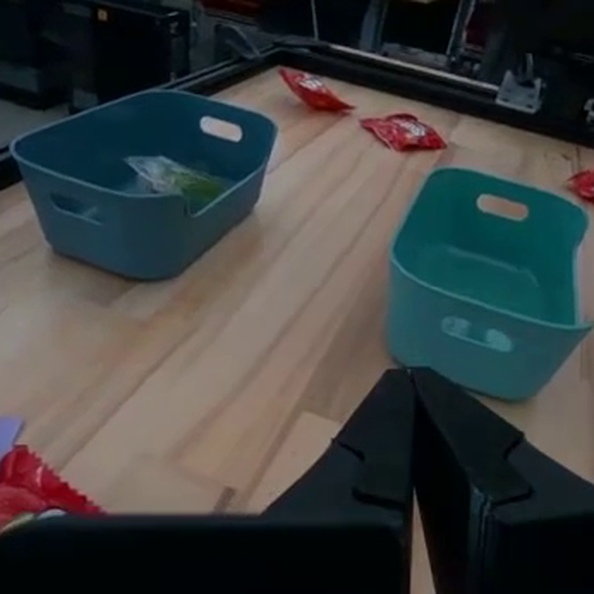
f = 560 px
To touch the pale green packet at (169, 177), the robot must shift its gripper 0.127 metres left, 0.008 metres up and 0.258 metres forward.
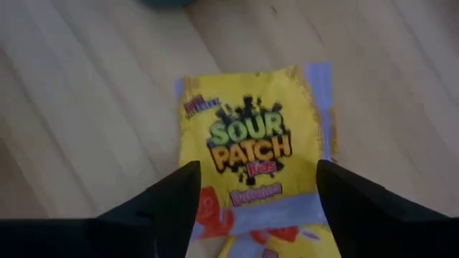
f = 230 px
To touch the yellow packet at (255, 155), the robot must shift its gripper 0.000 metres right, 0.007 metres up and 0.000 metres forward.
